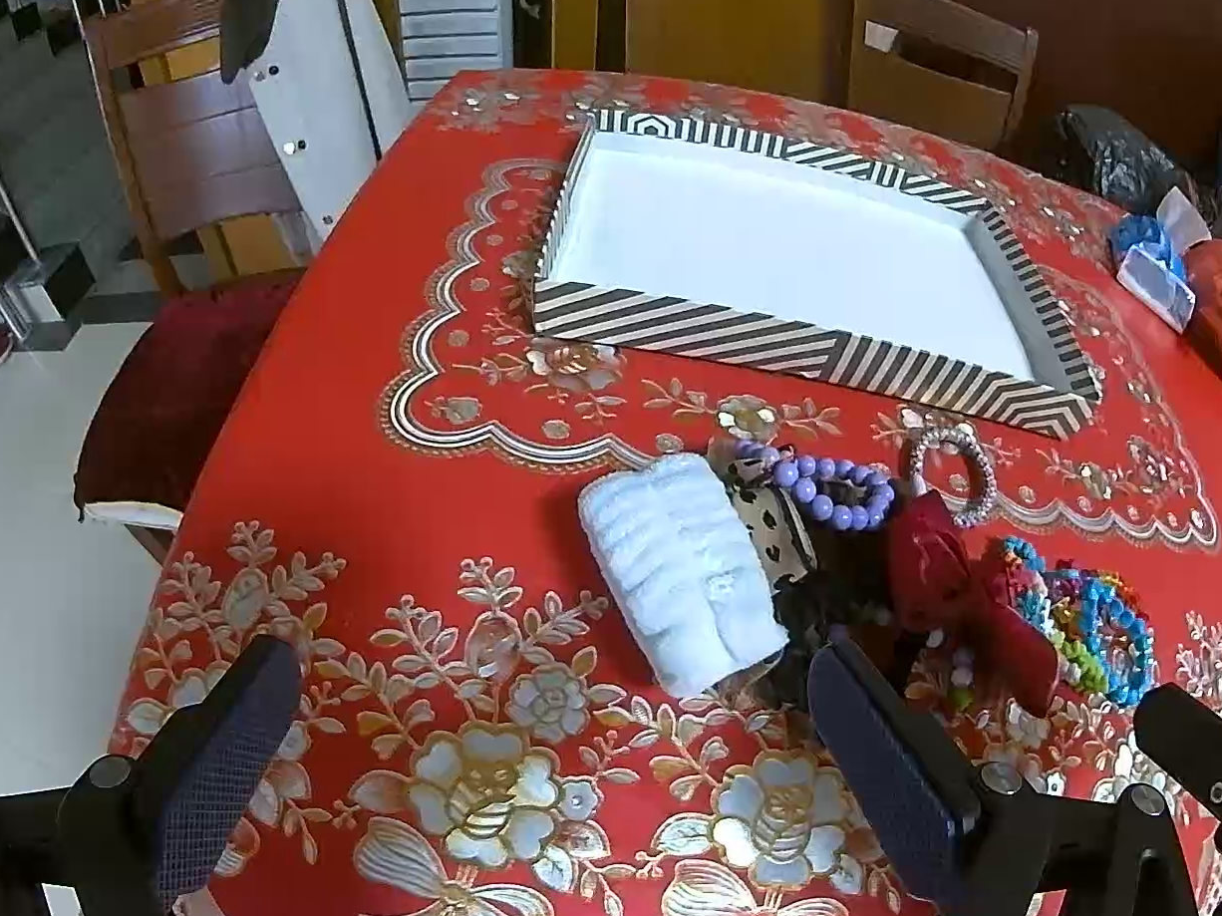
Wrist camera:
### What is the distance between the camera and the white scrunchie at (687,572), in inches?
about 7.3 in

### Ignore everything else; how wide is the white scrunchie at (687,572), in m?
about 0.048 m

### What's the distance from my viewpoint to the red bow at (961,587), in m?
about 0.188 m

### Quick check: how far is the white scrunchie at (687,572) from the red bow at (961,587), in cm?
about 10.9 cm

